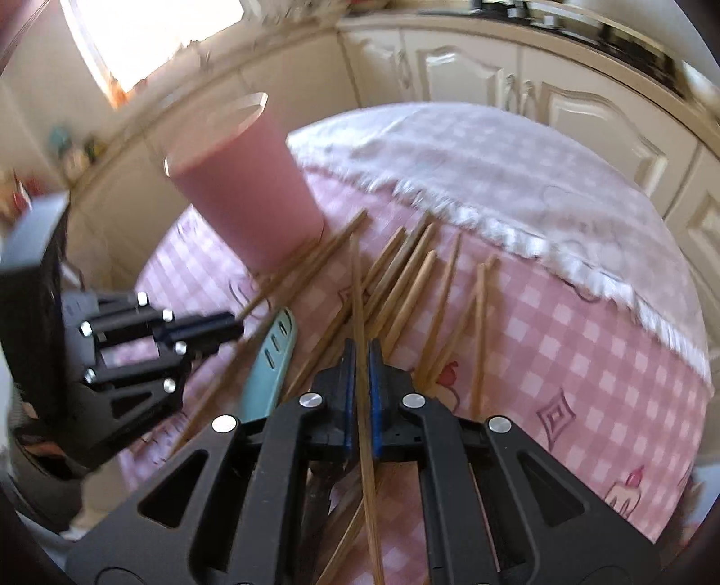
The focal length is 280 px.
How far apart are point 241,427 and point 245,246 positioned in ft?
0.472

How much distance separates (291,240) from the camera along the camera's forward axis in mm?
192

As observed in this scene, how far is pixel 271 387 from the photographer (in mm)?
149

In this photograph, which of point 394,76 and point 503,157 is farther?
point 394,76

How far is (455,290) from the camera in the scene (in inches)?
6.46

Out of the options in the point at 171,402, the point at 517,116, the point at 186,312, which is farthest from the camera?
the point at 517,116

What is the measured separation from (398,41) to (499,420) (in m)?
0.955

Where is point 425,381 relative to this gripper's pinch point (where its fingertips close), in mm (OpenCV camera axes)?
(33, 19, 11)

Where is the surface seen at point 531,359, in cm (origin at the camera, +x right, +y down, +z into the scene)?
(9.4, 4.6, 13.0)

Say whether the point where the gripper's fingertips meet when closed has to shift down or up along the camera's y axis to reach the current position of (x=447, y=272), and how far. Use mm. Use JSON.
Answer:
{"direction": "up", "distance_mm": 40}

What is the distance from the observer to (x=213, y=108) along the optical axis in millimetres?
788

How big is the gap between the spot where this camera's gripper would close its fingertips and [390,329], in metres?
0.035

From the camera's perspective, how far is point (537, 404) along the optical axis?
4.57 inches

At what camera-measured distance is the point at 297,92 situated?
929 millimetres

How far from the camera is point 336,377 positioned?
9.2cm

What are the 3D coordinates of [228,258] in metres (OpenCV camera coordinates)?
(-0.121, -0.017, 0.230)

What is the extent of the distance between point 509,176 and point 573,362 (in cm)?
15.7

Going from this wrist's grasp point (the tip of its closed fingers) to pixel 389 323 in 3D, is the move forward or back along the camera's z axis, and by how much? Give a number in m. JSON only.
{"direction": "forward", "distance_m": 0.033}

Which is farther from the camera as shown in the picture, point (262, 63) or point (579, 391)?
point (262, 63)

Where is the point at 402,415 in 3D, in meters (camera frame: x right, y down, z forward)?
(0.011, 0.040, 0.074)

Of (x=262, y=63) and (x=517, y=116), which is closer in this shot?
(x=517, y=116)

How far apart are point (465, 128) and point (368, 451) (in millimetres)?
299

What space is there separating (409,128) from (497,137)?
96 mm

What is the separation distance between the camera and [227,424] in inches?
2.42

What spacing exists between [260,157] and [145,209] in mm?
1143

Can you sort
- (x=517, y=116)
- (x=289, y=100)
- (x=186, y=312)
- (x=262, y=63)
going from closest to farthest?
(x=186, y=312) < (x=517, y=116) < (x=262, y=63) < (x=289, y=100)

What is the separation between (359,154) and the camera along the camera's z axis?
0.848ft
